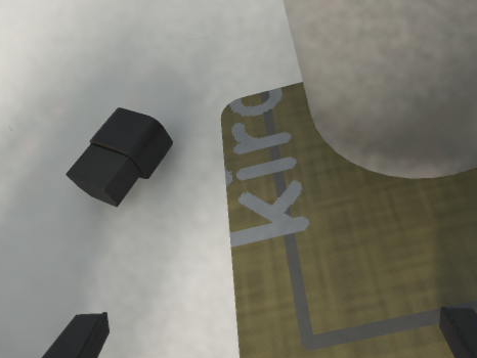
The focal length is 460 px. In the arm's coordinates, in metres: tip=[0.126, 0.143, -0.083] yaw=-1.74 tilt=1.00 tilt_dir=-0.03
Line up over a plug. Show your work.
Plug: pixel (120, 155)
Spot straight below the gripper: (284, 332)
Gap right in the picture ≈ -0.057 m
Gap up in the picture ≈ 0.061 m
Picture right, in the arm's axes = (cos(yaw), sin(yaw)) = (cos(-1.74), sin(-1.74)) = (-0.168, -0.986)
Picture up, in the arm's axes = (-sin(yaw), cos(yaw)) = (0.986, -0.168)
Move = gap right * picture right + gap up * picture up = -0.057 * (-0.168, -0.986) + 0.061 * (0.986, -0.168) = (0.070, 0.046) m
Target = tip + move = (0.126, 0.143) + (0.070, 0.046) = (0.196, 0.189) m
Distance to move = sqrt(0.070^2 + 0.046^2) = 0.084 m
Lined up before moving (within 0.02 m)? 0.084 >= 0.02, so no
